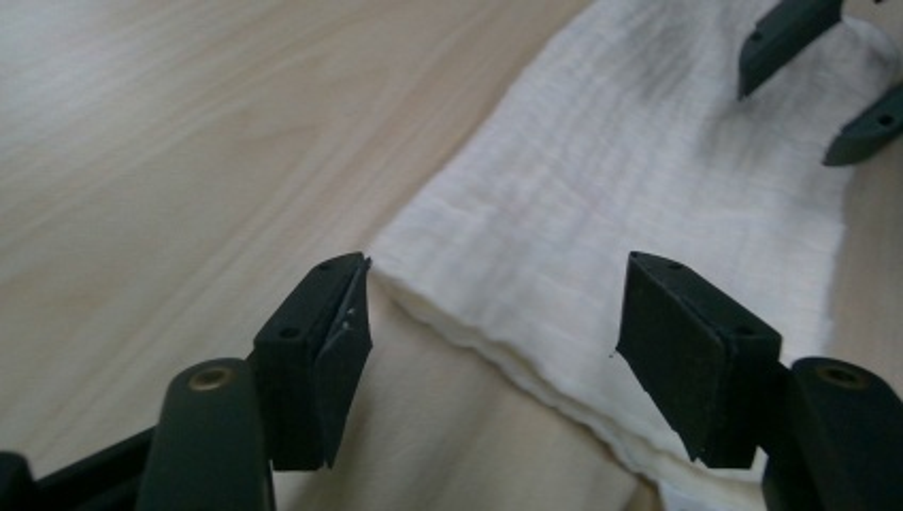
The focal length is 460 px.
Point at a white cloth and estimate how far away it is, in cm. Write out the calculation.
Location: (618, 162)
Edge pixels: (475, 136), (829, 281)
Apparent size = sqrt((829 - 475)^2 + (281 - 136)^2) = 383 px
Physical size ≈ 13.5 cm
Depth = focal length * physical size / apparent size = 460 * 13.5 / 383 = 16.2 cm
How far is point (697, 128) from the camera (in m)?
0.186
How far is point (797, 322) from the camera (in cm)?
14.5
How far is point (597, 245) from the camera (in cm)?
14.6
